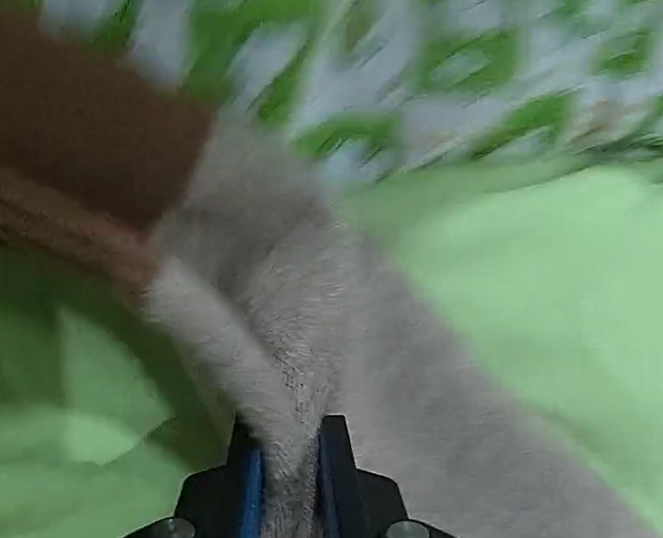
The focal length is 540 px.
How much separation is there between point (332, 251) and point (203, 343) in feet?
0.144

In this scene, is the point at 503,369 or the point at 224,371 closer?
the point at 224,371

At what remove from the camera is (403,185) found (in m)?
0.177

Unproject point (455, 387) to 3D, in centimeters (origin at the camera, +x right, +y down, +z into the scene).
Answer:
(3.4, 3.2, 14.2)

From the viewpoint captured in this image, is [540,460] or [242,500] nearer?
[242,500]

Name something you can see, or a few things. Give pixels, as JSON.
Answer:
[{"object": "brown ribbed cuff", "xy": [66, 142]}]

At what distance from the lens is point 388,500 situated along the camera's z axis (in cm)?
8.8

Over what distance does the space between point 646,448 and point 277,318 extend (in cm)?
13.5

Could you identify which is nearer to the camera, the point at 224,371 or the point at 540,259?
the point at 224,371

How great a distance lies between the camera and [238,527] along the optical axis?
7.7 cm

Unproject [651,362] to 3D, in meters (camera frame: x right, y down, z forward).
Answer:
(0.115, 0.032, 0.166)

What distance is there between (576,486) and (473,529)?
3.6 centimetres

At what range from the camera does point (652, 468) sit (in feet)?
0.498

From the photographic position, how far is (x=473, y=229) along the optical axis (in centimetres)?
17.3

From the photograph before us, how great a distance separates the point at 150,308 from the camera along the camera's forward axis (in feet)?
0.327

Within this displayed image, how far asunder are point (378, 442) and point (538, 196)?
107 mm

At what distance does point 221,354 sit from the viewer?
10.4 cm

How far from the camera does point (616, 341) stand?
166mm
